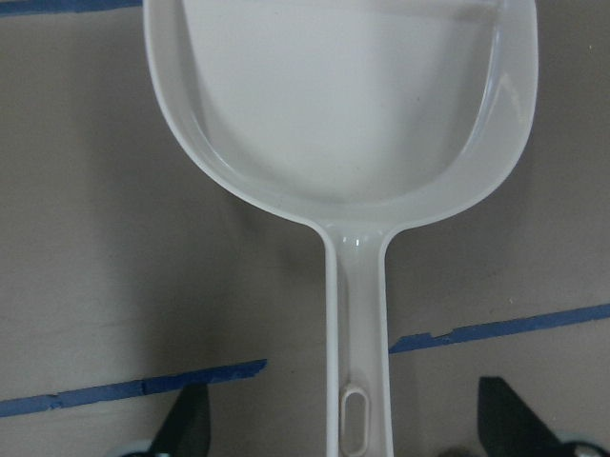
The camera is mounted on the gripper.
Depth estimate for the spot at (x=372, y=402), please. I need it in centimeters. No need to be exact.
22
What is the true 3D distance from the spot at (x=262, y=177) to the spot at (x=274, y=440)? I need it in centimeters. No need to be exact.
17
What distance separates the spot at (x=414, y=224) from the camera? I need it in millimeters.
234
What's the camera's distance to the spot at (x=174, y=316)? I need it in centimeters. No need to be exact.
28
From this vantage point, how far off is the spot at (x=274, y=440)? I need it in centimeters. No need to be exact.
29
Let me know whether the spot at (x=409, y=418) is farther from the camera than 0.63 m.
No
